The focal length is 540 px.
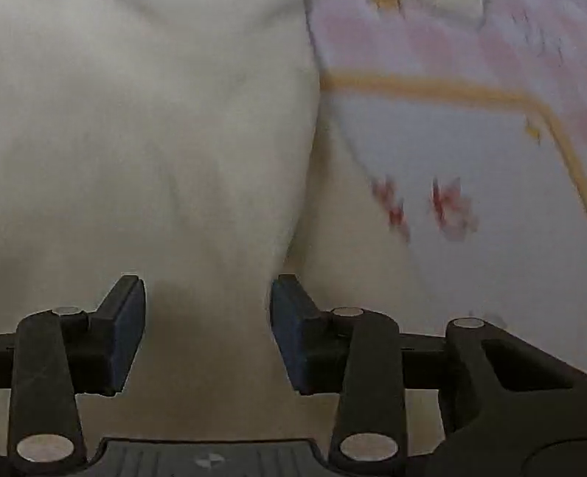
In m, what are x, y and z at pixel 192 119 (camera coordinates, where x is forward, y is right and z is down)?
(0.214, -0.040, -0.047)

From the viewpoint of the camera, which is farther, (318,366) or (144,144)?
(144,144)

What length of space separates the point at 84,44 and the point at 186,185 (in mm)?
83

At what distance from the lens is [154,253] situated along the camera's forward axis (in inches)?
7.15

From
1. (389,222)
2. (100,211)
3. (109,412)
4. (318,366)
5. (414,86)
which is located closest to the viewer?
(318,366)

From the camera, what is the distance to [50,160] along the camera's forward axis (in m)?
0.19

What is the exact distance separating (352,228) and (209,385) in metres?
0.08

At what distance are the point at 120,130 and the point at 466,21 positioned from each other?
231 mm

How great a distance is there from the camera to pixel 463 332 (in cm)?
9.3

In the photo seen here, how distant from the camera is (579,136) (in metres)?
0.30

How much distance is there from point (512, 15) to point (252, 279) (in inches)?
11.05

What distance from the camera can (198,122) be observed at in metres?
0.21

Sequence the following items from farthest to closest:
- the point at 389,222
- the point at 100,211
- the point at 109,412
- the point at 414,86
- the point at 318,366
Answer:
the point at 414,86
the point at 389,222
the point at 100,211
the point at 109,412
the point at 318,366

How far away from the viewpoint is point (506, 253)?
0.23 m

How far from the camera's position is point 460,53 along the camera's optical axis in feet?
0.97

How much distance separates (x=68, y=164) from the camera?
187mm

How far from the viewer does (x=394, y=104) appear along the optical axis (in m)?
0.26

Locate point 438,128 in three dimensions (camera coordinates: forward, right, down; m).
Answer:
(0.258, 0.071, -0.051)

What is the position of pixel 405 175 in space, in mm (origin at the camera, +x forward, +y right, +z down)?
(237, 50, -27)

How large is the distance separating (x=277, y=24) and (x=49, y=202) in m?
0.14

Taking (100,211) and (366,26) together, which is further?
(366,26)

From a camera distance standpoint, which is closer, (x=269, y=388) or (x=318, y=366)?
(x=318, y=366)

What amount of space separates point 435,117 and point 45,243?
0.19 metres
